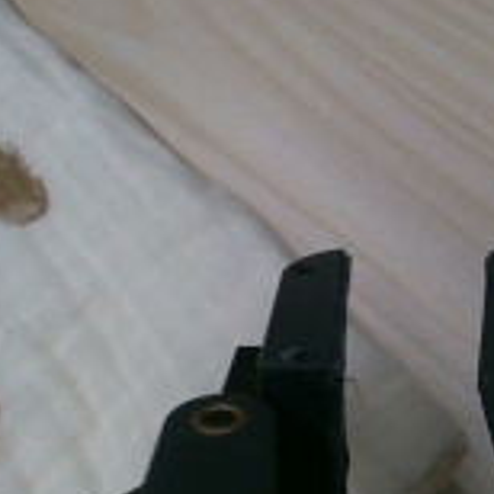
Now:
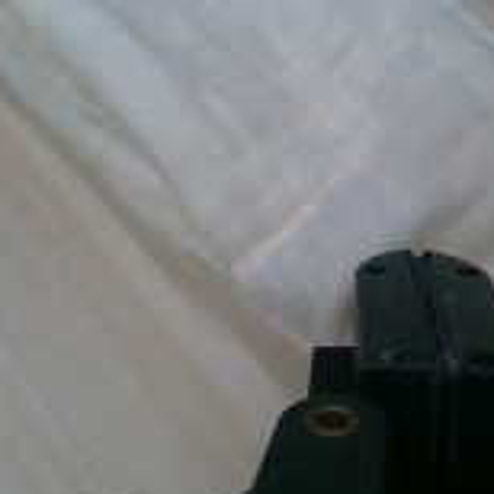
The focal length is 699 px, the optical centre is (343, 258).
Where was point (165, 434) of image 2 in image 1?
out of view
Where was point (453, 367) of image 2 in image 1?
on the gripper
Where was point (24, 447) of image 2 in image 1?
out of view
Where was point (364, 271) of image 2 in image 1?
on the gripper
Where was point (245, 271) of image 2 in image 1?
out of view
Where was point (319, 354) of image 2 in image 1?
on the gripper
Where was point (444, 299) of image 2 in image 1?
on the gripper
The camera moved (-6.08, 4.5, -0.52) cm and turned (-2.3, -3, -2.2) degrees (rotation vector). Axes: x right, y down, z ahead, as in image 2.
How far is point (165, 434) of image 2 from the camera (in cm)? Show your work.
Same point in image 1: out of view, so can't triangulate
Estimated depth ≈ 12.2 cm
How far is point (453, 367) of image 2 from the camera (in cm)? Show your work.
Same point in image 1: it moves with the camera, so can't triangulate
Estimated depth ≈ 7.6 cm
